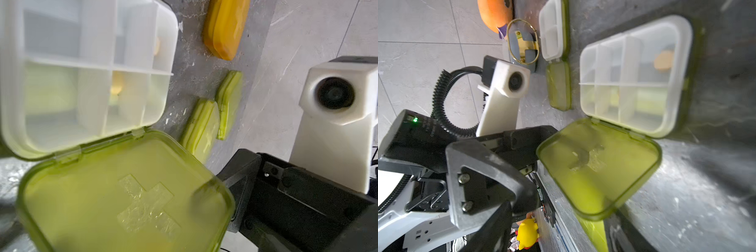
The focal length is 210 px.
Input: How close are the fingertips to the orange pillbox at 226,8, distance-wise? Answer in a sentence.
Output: Measured from the fingertips, the orange pillbox at 226,8 is 18.9 cm away.
